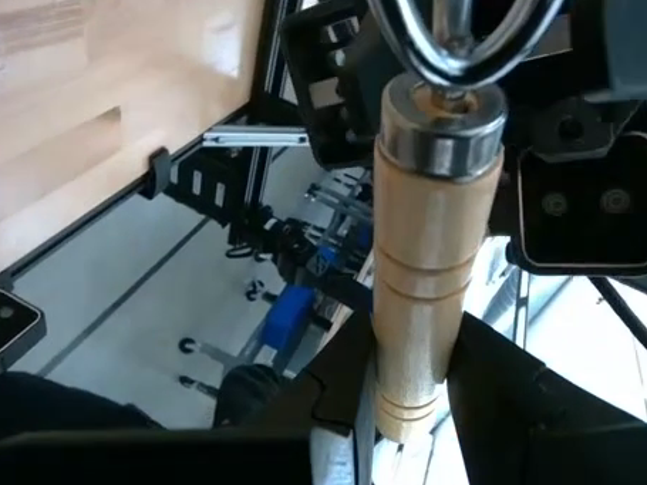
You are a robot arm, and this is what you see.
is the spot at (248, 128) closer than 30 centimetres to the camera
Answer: No.
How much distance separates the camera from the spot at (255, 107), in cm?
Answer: 64.6 centimetres.
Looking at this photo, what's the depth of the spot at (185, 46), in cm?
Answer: 45.6 centimetres.
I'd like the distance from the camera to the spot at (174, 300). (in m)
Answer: 2.938 metres.
